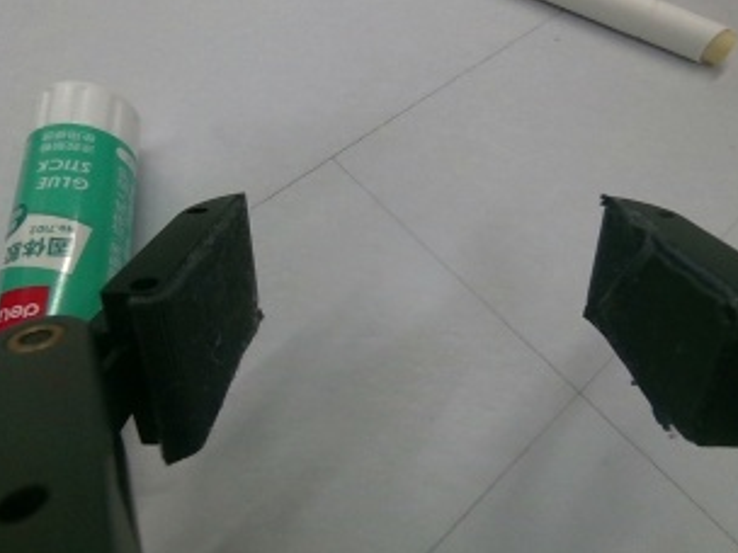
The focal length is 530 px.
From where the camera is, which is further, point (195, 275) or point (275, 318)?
point (275, 318)

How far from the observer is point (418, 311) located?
131 mm

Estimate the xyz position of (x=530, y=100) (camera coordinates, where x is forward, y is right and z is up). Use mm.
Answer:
(166, 52, 56)

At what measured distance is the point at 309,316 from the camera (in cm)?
12.9

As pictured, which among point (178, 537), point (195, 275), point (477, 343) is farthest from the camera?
point (477, 343)

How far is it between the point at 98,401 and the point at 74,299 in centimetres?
5.2

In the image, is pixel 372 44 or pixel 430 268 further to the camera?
pixel 372 44

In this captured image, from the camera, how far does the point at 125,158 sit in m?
0.129

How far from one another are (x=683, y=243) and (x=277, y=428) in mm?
87

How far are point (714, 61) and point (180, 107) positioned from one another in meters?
0.175

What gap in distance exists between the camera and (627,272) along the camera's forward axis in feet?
0.284

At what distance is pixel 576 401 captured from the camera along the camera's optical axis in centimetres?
12.1

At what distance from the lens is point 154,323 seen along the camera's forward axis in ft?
0.230

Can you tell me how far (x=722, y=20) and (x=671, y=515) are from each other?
0.583 ft

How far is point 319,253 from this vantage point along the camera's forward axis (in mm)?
138

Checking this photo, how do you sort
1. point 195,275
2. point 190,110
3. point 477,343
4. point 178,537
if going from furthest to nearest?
point 190,110, point 477,343, point 178,537, point 195,275

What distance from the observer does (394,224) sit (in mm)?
143

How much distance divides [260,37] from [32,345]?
13.7 cm

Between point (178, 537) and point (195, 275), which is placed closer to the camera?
point (195, 275)

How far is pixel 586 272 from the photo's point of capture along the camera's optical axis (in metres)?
0.138

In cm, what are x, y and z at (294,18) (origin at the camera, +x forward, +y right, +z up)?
(18.0, -2.5, 8.8)

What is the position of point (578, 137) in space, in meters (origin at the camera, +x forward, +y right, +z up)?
(0.160, 0.065, 0.043)
